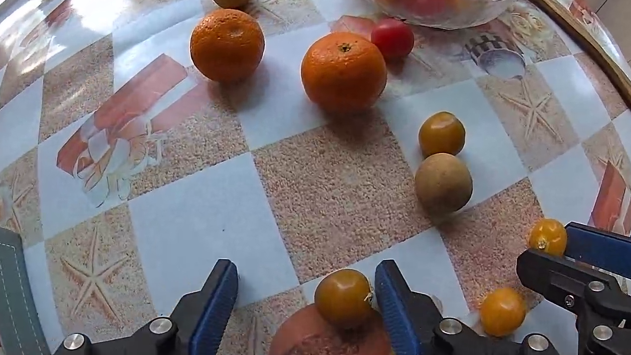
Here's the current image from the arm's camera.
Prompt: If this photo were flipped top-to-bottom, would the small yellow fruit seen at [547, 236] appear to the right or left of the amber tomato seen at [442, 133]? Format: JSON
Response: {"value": "right"}

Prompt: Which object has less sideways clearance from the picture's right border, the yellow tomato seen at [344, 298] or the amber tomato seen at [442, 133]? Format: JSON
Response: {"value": "the amber tomato"}

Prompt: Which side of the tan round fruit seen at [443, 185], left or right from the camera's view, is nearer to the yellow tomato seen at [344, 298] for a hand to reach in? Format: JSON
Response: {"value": "left"}

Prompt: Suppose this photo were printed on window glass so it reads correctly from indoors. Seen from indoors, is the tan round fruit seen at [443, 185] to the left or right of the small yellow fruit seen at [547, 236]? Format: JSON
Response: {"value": "left"}

